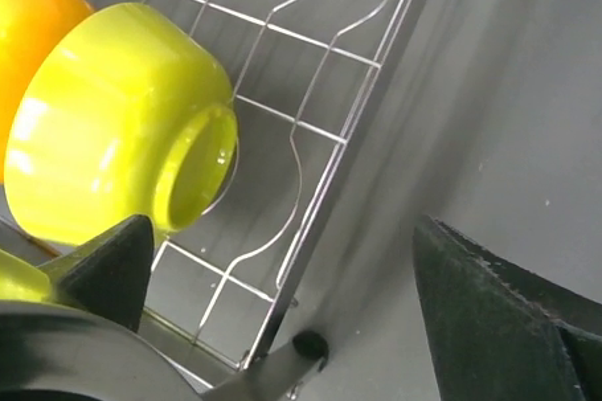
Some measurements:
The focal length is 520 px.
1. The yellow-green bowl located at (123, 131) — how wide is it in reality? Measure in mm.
88 mm
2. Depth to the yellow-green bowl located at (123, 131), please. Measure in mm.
181 mm
